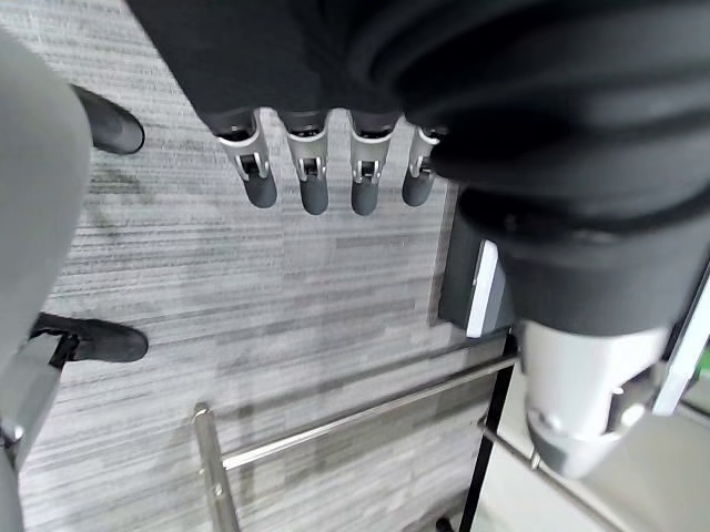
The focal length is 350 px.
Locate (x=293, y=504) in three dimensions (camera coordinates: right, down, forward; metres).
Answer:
(-0.187, 0.588, 0.934)

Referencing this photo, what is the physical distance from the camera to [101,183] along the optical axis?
1.668ft

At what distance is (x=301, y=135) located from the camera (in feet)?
0.468

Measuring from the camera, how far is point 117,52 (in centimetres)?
46.9

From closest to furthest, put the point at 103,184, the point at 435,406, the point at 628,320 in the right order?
the point at 628,320
the point at 103,184
the point at 435,406

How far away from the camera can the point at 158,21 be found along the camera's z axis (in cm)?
5.9

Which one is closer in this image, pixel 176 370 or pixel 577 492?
pixel 176 370

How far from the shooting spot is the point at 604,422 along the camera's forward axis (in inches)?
2.54

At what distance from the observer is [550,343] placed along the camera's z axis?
60mm

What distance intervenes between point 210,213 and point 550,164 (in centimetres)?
62.7

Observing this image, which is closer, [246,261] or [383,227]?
[246,261]

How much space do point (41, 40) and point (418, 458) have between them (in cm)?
130.0

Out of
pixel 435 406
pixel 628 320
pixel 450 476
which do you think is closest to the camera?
pixel 628 320

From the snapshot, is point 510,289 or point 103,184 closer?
point 510,289

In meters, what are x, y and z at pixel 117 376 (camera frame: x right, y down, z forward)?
(-0.427, 0.158, 0.606)

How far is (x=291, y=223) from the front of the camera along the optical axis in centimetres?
67.0

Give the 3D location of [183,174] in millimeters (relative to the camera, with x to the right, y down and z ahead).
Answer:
(-286, -177, 555)

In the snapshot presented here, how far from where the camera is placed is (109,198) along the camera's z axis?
1.703ft

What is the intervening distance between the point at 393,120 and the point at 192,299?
590 millimetres

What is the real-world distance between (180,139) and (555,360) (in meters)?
0.620

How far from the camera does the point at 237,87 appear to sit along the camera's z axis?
8.0cm

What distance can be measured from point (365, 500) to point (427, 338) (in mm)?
563

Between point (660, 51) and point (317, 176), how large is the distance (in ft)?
0.490
